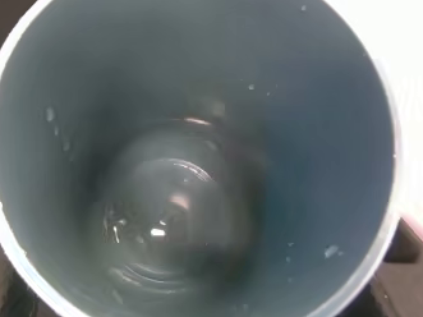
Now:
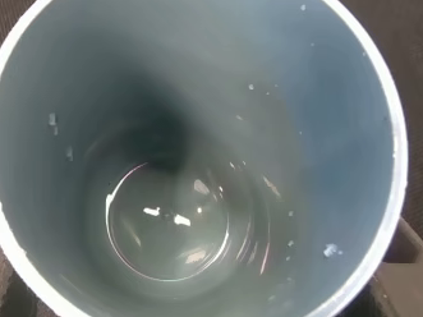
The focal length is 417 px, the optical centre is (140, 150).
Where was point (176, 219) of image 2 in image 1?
out of view
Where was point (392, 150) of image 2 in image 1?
on the gripper
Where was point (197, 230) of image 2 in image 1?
out of view
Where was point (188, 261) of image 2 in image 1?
out of view
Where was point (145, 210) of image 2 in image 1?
out of view
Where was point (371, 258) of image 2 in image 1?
on the gripper
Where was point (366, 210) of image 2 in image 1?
on the gripper
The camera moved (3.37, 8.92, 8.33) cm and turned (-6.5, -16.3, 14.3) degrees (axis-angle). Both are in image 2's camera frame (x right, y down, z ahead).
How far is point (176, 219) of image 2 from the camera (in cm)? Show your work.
In image 1: out of view, so can't triangulate
Depth ≈ 19.3 cm
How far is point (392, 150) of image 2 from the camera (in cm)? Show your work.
In image 1: it moves with the camera, so can't triangulate
Depth ≈ 8.7 cm
